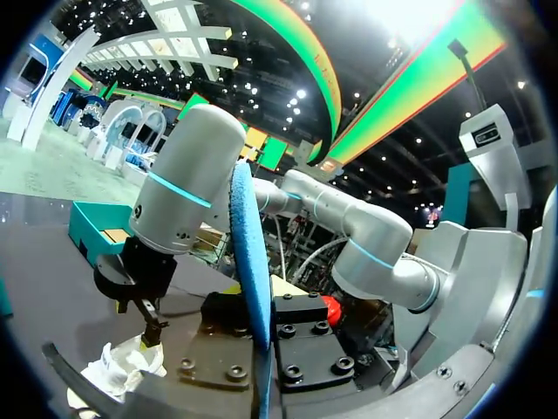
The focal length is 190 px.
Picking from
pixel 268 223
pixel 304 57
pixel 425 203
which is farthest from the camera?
pixel 425 203

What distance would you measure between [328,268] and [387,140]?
496.2cm

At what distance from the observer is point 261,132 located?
23.471 ft

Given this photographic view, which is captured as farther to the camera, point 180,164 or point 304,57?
point 304,57

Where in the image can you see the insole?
(247, 236)

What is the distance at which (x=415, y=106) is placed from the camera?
246.4cm

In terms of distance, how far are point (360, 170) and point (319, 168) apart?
1.781 m

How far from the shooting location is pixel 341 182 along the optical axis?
733.8cm

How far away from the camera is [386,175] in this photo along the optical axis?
20.936 ft

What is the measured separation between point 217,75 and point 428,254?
752.9 cm

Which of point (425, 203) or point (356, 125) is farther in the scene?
point (425, 203)

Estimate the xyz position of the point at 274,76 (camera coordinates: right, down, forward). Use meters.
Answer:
(0.038, -4.093, 4.648)

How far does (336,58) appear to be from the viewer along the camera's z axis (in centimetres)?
324.6

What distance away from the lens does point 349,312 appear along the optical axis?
95.19 inches

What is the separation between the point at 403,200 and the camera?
659.7 centimetres

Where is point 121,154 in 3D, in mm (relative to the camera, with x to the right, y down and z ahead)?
(-4568, -1628, 4000)

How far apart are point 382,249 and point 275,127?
7.711 m

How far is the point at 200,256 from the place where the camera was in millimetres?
2932
